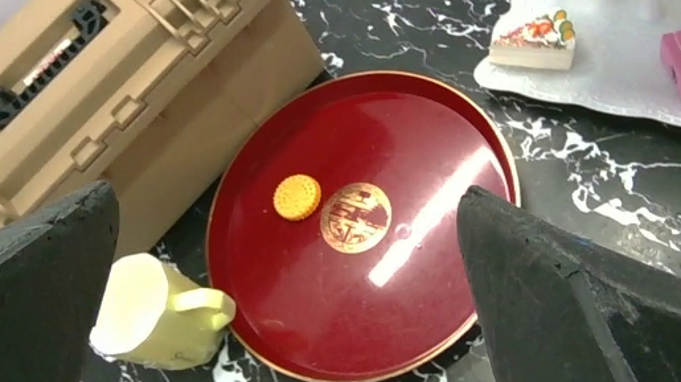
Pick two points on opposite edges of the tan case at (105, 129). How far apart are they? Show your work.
Real size ≈ 26.5 cm
Edges: (4, 26), (184, 210)
Apparent size = √((184 − 4)² + (210 − 26)²) = 257 px
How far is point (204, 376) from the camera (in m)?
0.529
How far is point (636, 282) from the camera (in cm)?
8.2
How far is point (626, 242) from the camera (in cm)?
43.2
